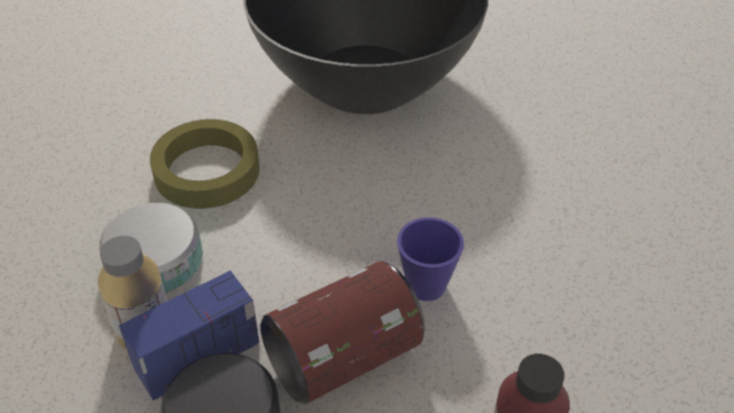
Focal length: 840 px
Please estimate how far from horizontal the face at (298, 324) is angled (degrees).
2°

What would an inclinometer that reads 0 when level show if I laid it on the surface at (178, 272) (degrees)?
89°

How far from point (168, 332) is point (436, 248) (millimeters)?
237 mm

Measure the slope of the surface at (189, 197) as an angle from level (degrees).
90°

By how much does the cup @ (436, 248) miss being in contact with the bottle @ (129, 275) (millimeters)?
190 mm

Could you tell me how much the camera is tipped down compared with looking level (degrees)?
46°

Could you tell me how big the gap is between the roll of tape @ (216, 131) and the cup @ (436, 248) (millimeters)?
179 mm

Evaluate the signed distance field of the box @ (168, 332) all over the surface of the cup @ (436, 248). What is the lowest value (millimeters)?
125 mm

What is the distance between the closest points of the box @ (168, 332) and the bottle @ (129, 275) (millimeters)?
7 mm

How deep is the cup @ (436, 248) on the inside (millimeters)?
52 mm

